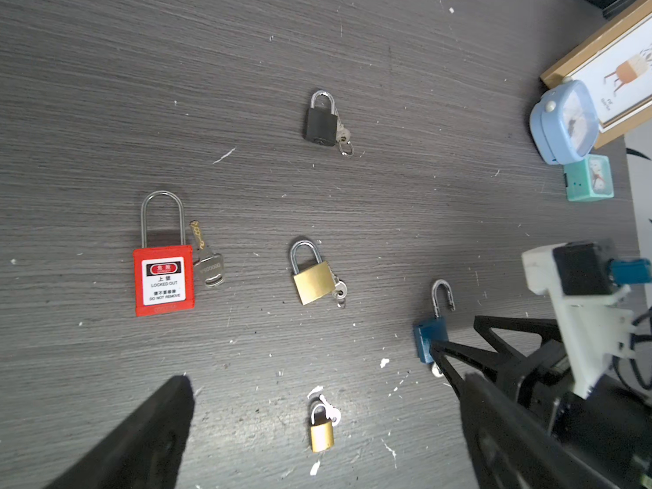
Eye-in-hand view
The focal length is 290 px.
> How far is the blue clock at pixel [561, 124] from where the picture was taken? Tell me briefly.
376 millimetres, roughly.
> Give the 3D distance separating the red padlock at pixel [163, 280] and the desk at pixel [27, 111]. Tell me briefly.
Roughly 151 millimetres.
> How far back from the lens is the large brass padlock at pixel [313, 282]? Tell me briefly.
Maybe 272 millimetres.
> The loose key at pixel [207, 267] closer than 150 millimetres to the lens? True or false?
false
> I need to know: is the teal clock at pixel [589, 179] over 930 millimetres from the camera? True or false?
false
